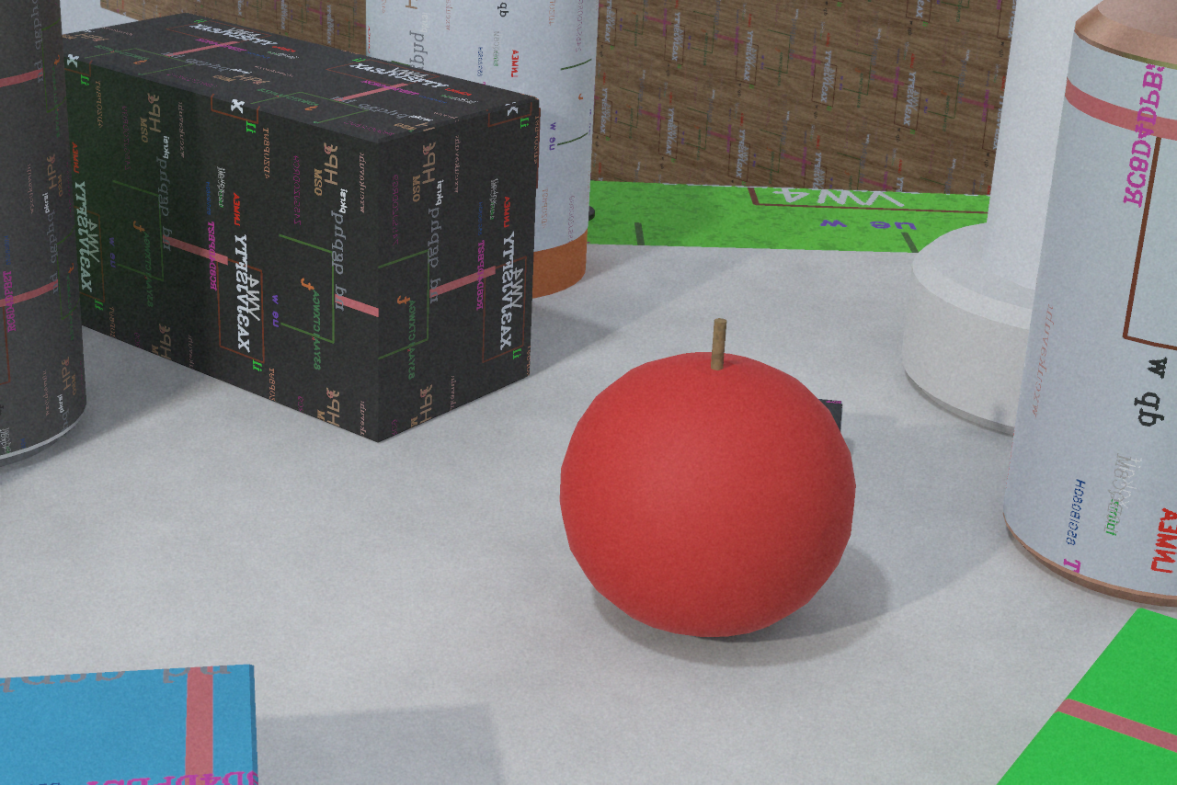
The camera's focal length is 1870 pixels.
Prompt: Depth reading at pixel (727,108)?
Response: 141.1 in

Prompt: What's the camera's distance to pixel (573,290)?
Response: 22.5 in

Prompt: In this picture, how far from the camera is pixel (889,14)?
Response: 128.1 in

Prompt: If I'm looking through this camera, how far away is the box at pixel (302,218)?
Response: 18.0 in

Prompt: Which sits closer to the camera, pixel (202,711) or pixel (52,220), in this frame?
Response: Pixel (202,711)

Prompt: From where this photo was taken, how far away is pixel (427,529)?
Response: 16.7 in

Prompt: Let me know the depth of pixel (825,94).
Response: 133.9 in

